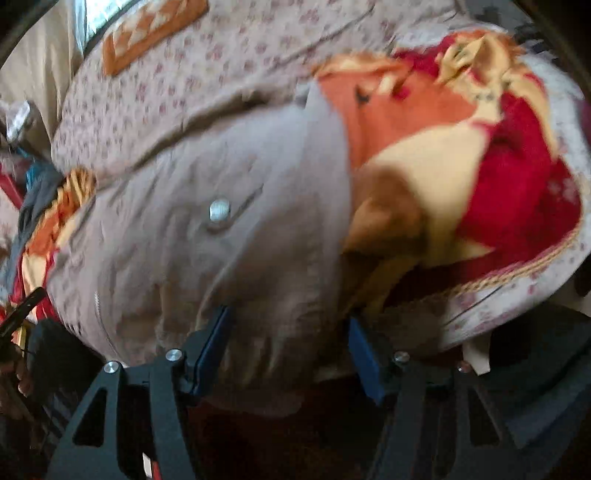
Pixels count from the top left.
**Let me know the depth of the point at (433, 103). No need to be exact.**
12 centimeters

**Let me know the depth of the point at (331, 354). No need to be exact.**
11 centimeters

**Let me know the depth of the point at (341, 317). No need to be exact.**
10 centimeters

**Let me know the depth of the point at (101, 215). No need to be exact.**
22 centimeters

